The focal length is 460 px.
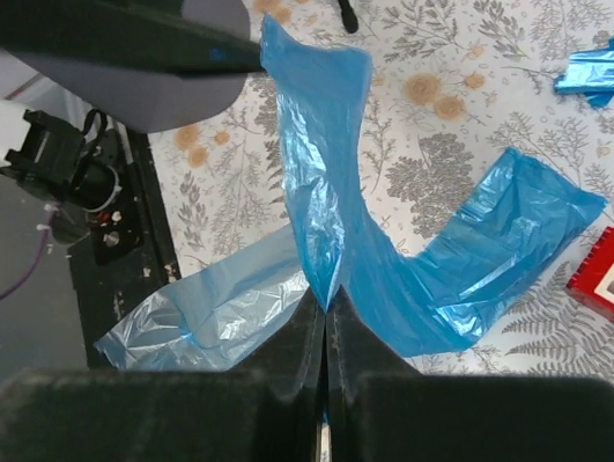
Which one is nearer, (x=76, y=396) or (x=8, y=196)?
(x=76, y=396)

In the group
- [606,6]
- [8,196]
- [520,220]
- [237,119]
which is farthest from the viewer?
[8,196]

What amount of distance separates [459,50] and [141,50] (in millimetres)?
433

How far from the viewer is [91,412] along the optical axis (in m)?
0.033

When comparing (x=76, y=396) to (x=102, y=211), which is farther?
(x=102, y=211)

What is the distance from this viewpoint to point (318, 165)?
12.7cm

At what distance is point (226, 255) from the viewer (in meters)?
0.514

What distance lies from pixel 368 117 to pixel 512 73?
0.155 meters

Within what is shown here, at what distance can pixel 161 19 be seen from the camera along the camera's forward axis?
0.142m

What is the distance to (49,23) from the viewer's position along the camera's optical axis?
12.5cm

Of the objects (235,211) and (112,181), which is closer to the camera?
(235,211)

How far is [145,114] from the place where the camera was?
0.580m

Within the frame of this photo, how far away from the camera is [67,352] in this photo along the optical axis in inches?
21.88

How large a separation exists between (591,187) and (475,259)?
12.3 centimetres

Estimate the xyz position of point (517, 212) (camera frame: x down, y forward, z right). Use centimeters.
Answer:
(-1.7, 40.1, 19.1)

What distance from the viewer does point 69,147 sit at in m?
0.518

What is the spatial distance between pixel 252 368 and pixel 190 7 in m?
0.484

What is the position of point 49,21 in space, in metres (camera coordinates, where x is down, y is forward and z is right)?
(-0.056, 0.125, -0.069)

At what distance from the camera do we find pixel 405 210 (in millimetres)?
450

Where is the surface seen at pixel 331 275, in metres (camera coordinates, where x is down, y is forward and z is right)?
(0.012, 0.121, 0.007)

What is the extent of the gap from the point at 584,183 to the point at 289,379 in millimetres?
411

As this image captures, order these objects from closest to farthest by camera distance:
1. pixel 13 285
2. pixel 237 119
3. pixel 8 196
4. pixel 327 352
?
pixel 327 352
pixel 237 119
pixel 13 285
pixel 8 196

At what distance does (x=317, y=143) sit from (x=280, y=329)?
5.4 centimetres
